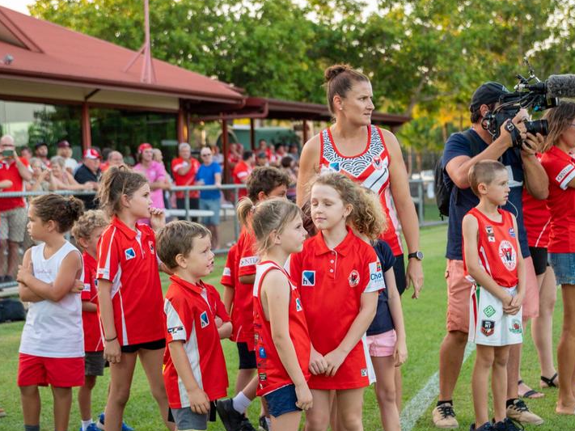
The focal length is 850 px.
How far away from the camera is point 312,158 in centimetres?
456

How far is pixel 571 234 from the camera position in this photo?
5.18 metres

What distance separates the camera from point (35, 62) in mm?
15897

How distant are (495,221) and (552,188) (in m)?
0.74

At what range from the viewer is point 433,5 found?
3714 centimetres

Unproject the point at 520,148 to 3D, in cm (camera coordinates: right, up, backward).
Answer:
(135, 39, -491)

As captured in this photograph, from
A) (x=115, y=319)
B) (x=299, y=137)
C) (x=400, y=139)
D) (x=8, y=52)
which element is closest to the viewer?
(x=115, y=319)

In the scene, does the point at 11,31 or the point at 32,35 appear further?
the point at 32,35

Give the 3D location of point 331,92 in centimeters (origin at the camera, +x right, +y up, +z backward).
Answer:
(23, 65, -453)

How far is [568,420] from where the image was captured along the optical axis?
5.02 metres

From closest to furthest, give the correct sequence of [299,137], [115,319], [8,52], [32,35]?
1. [115,319]
2. [8,52]
3. [32,35]
4. [299,137]

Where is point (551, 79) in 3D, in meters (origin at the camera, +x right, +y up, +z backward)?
(1.44, 0.74, -4.62)

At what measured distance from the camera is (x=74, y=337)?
4.78 metres

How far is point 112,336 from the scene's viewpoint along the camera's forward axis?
4.22m

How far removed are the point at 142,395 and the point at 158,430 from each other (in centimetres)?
90

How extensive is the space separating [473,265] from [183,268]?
5.44ft

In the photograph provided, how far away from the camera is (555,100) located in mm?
4761

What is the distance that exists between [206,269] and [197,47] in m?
27.5

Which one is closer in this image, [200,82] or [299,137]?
[200,82]

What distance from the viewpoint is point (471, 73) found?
123 feet

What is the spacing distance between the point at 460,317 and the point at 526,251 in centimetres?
59

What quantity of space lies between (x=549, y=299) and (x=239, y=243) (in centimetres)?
242

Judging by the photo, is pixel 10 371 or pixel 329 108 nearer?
pixel 329 108
